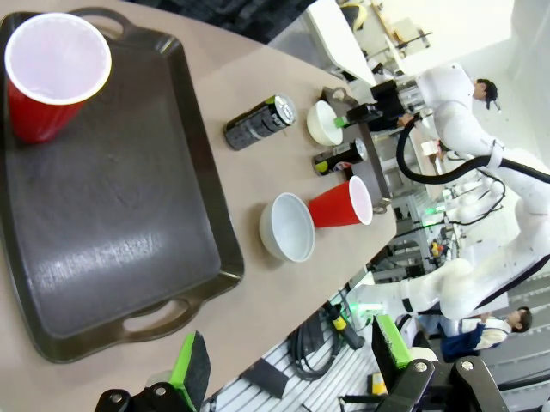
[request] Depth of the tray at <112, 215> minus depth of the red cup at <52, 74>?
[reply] About 7.9 centimeters.
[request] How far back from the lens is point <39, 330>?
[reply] Estimated at 22.0 centimeters.
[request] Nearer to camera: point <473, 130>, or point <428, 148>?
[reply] Point <473, 130> is nearer the lens.
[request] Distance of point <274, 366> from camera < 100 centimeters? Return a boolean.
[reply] True
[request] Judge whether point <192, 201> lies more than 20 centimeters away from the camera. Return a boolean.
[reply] True
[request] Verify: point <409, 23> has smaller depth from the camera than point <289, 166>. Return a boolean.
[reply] False
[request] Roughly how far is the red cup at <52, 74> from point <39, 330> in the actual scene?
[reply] They're about 25.0 centimeters apart.
